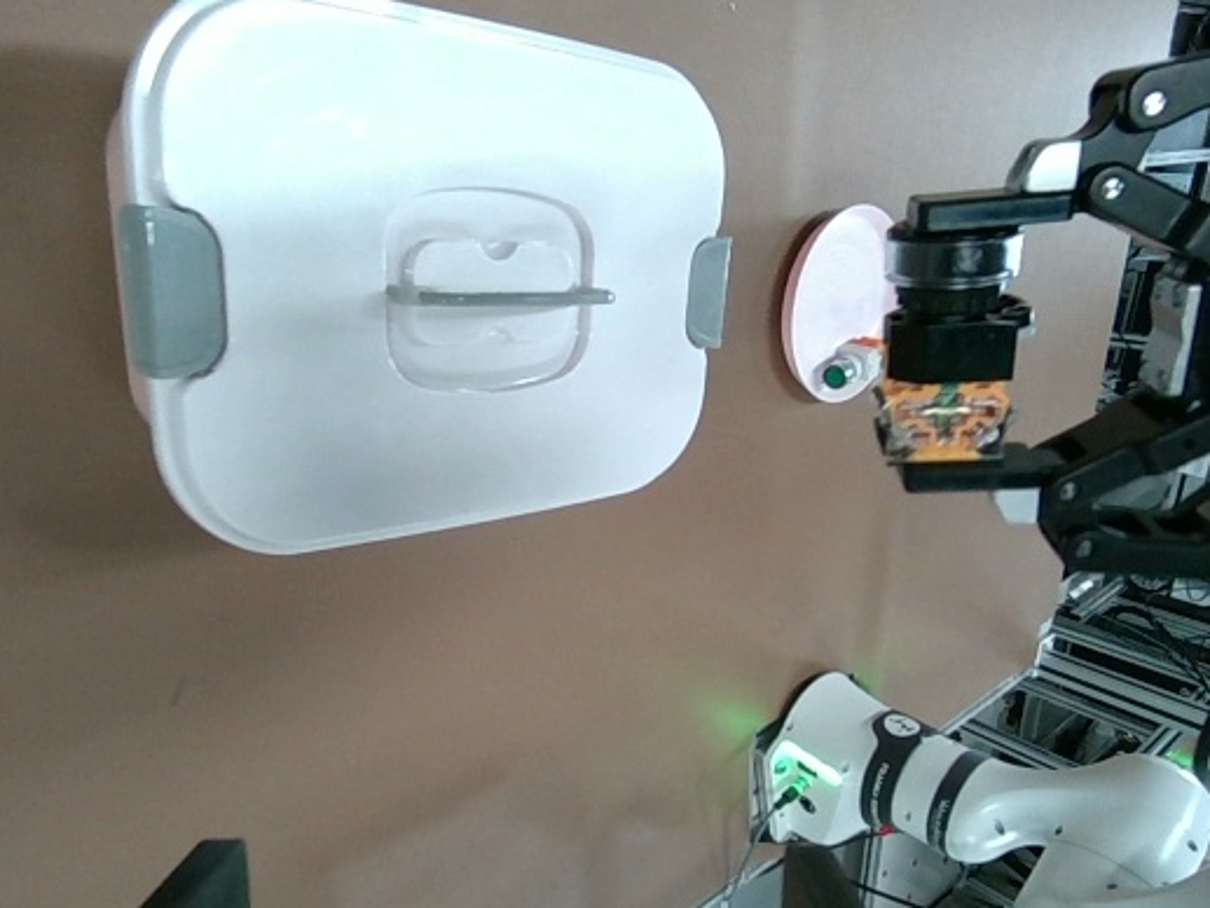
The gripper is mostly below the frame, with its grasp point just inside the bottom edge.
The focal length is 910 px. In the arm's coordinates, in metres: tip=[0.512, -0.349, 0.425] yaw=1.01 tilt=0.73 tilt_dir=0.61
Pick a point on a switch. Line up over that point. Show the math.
Switch: pixel (949, 391)
Going straight down, the gripper lands at: (35, 459)
Offset right in the image ≈ 0.248 m
Offset up in the image ≈ 0.052 m
Image right, in the arm's axes = (cos(yaw), sin(yaw)) = (cos(1.01), sin(1.01)) = (0.532, 0.847)
Image up, in the arm's axes = (-sin(yaw), cos(yaw)) = (-0.847, 0.532)
Move = offset right × image right + offset up × image up = 0.248 × (0.532, 0.847) + 0.052 × (-0.847, 0.532) = (0.088, 0.238) m
Target = tip + move = (0.512, -0.349) + (0.088, 0.238) = (0.600, -0.111) m
Length of the move = √(0.088² + 0.238²) = 0.254 m
Already lined up (within 0.02 m)? 0.254 ≥ 0.02, so no
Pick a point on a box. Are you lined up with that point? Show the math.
Box: pixel (333, 190)
Going straight down, the gripper lands at: (35, 459)
Offset right in the image ≈ 0.111 m
Offset up in the image ≈ 0.129 m
Image right, in the arm's axes = (cos(yaw), sin(yaw)) = (cos(1.01), sin(1.01)) = (0.532, 0.847)
Image up, in the arm's axes = (-sin(yaw), cos(yaw)) = (-0.847, 0.532)
Move = offset right × image right + offset up × image up = 0.111 × (0.532, 0.847) + 0.129 × (-0.847, 0.532) = (-0.050, 0.163) m
Target = tip + move = (0.512, -0.349) + (-0.050, 0.163) = (0.462, -0.186) m
Length of the move = √((-0.050)² + 0.163²) = 0.170 m
Lined up (within 0.02 m)? 0.170 ≥ 0.02, so no
